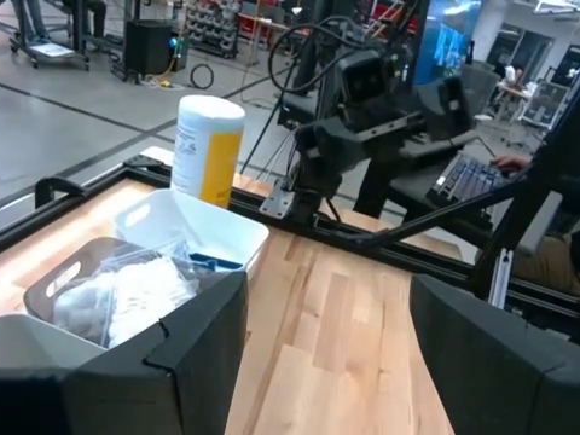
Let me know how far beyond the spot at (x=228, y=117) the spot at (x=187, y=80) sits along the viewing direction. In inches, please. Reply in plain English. Approximately 149.2 inches.
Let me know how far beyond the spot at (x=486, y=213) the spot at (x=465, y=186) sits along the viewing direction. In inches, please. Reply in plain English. Approximately 5.4 inches.
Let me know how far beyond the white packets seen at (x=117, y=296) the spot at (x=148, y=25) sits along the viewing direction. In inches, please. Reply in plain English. Approximately 134.2 inches.
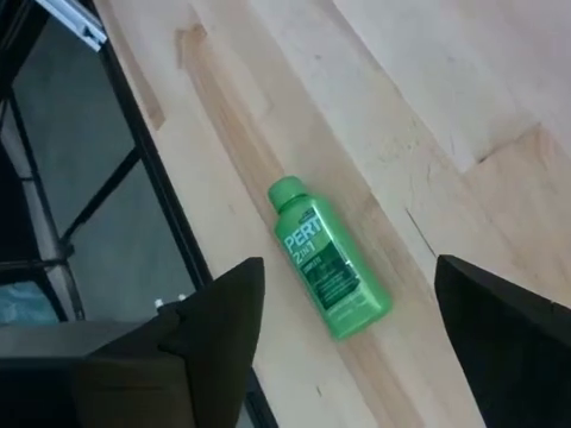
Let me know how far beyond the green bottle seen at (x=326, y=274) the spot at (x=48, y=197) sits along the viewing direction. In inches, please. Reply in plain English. Approximately 79.4 inches.
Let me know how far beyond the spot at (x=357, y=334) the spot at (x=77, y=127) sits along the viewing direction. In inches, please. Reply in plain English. Approximately 72.3 inches.
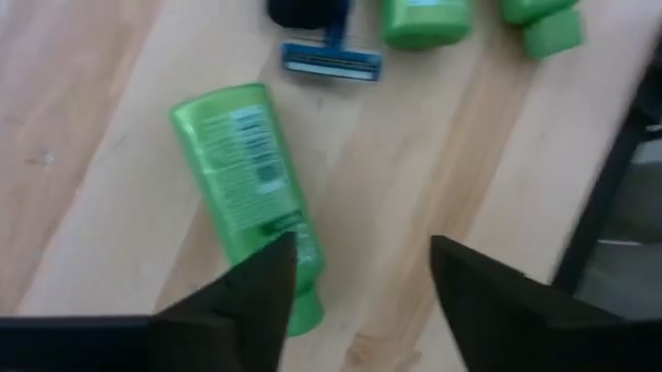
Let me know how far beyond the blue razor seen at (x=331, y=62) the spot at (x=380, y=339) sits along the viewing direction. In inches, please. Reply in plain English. Approximately 1.3 inches.
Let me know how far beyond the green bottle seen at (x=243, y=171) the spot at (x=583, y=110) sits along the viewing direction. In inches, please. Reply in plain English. Approximately 2.6 inches.
